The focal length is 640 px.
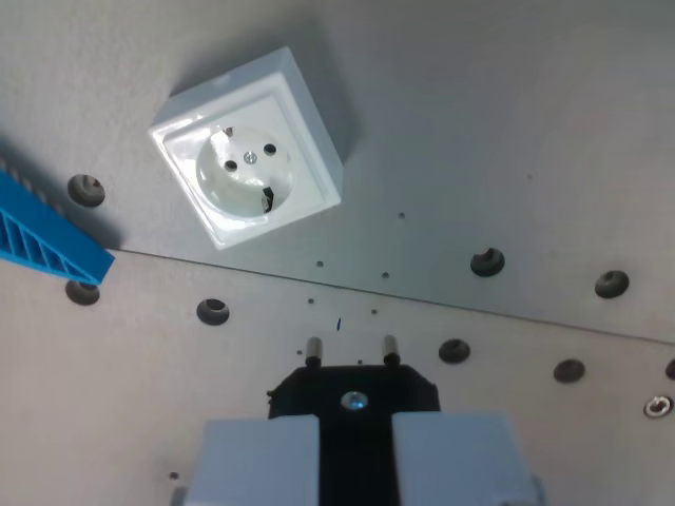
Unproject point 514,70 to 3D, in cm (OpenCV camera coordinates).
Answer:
(7.7, -8.8, 29.7)

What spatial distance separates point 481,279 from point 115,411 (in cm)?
22.2

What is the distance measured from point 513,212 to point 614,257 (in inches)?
2.43

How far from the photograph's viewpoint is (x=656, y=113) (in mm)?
310

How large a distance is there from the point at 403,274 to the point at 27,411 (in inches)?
9.10

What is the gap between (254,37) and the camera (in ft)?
0.944

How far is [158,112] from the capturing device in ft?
0.916

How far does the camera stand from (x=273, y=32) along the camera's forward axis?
287 millimetres

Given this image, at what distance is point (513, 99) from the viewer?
304 mm

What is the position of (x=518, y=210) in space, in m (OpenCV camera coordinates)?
(0.088, -0.029, 0.331)

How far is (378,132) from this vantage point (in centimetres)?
30.9

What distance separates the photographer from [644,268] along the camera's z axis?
1.150ft

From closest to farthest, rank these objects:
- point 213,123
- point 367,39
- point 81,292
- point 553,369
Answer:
point 213,123 → point 367,39 → point 81,292 → point 553,369

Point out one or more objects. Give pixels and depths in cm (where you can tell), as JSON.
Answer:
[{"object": "white socket", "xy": [249, 150], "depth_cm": 27.8}, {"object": "black plug", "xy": [354, 396]}, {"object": "grey metal plate", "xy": [507, 127], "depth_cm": 31.0}]

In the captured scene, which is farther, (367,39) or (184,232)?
(184,232)

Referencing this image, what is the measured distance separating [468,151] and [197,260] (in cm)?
14.5

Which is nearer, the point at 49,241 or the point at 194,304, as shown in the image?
the point at 49,241

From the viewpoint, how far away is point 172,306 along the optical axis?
1.161ft
